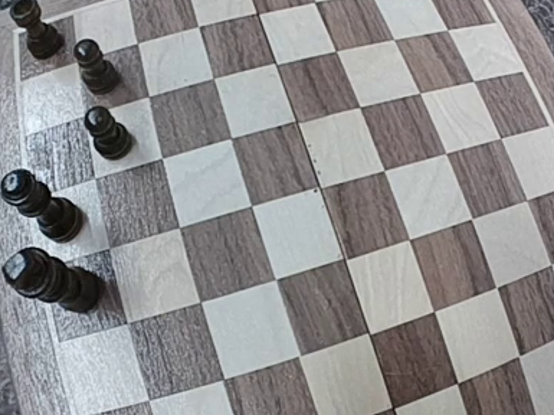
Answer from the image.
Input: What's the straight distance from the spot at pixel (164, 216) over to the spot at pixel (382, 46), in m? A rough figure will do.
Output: 0.13
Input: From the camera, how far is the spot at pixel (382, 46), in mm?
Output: 220
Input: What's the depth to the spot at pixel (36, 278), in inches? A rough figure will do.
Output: 5
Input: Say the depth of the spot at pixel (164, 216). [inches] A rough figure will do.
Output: 8
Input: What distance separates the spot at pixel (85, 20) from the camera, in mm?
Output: 220
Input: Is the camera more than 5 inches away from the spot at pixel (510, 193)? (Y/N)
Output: Y
